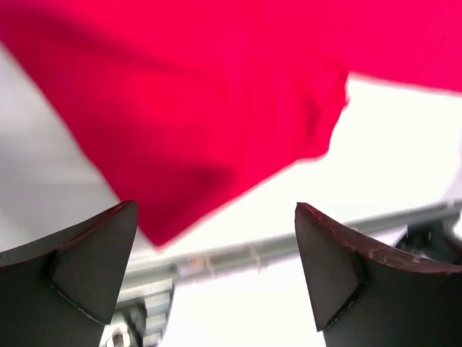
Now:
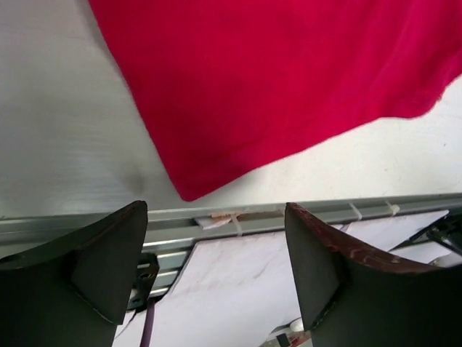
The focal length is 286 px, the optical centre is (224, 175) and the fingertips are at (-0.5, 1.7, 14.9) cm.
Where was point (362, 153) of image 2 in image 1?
[295, 193]
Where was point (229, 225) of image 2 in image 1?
[202, 268]
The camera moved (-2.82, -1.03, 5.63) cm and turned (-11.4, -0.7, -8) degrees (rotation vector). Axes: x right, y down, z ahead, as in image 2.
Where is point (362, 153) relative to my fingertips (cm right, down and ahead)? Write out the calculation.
Same point in image 1: (295, 193)
Lens distortion: small
With the camera's turn undone = (295, 193) rotated by (11.4, 0.7, 8) degrees = (300, 146)
Shift in x = 300 - 362 = -62 px
Pixels from centre = 300 - 224 = 76 px
Depth = (focal length × move right - pixels from centre × move ahead) / shift = (286 × (-2.82) - 76 × 5.63) / (-62) = (-806.52 - 427.88) / (-62) = -1234.4 / (-62) = 19.9 cm
Right of the camera = (x - centre x) × depth / focal length = (362 - 224) × 19.9 / 286 = 9.6 cm
Down from the camera = (y - centre y) × depth / focal length = (153 - 175) × 19.9 / 286 = -1.5 cm
Offset = (right, down, depth) - fingertips = (9.6, -1.5, 19.9) - (-0.5, 1.7, 14.9) = (10.1, -3.2, 5.0) cm
Between the fingers? no
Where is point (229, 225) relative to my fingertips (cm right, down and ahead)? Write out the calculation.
Same point in image 1: (202, 268)
Lens distortion: small
With the camera's turn undone = (202, 268) rotated by (11.4, 0.7, 8) degrees = (198, 205)
Shift in x = 198 - 229 = -31 px
Pixels from centre = 198 - 224 = -26 px
Depth = (focal length × move right - pixels from centre × move ahead) / shift = (286 × (-2.82) - (-26) × 5.63) / (-31) = (-806.52 - (-146.38)) / (-31) = -660.14 / (-31) = 21.3 cm
Right of the camera = (x - centre x) × depth / focal length = (229 - 224) × 21.3 / 286 = 0.4 cm
Down from the camera = (y - centre y) × depth / focal length = (225 - 175) × 21.3 / 286 = 3.7 cm
Offset = (right, down, depth) - fingertips = (0.4, 3.7, 21.3) - (-0.5, 1.7, 14.9) = (0.9, 2.0, 6.4) cm
Between the fingers? no
